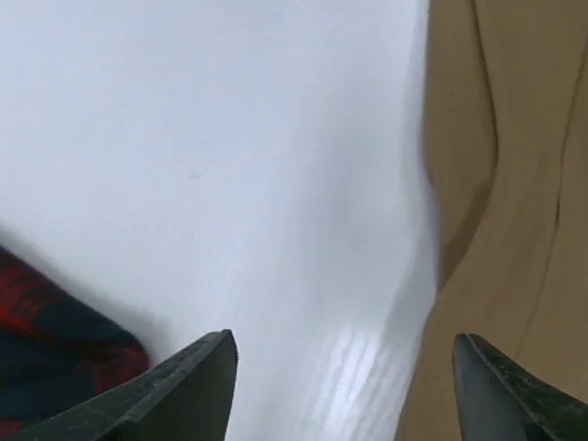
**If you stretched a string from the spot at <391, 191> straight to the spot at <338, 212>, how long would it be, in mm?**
25 mm

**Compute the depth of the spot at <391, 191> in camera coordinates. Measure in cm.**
25.1 cm

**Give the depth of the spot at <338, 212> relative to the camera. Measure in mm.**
257 mm

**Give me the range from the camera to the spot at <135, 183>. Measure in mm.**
281 mm

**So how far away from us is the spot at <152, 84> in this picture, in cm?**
27.8 cm

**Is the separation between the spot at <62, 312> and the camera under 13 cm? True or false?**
false

